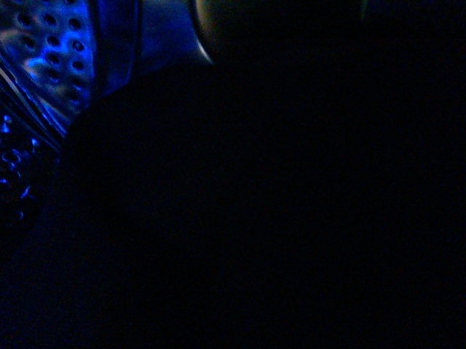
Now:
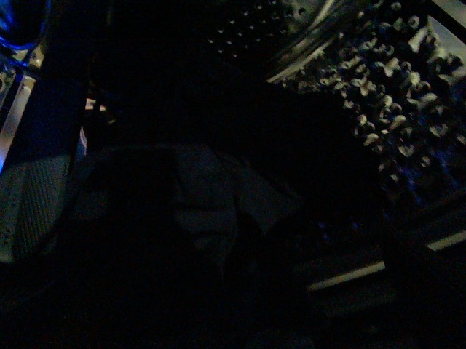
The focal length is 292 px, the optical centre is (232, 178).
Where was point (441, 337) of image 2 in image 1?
on the gripper
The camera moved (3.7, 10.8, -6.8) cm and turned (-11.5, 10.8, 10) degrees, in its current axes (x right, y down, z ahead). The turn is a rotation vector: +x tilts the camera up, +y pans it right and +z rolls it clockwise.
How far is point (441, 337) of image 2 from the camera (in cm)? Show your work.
Same point in image 1: it moves with the camera, so can't triangulate
Depth by eye ≈ 7.6 cm
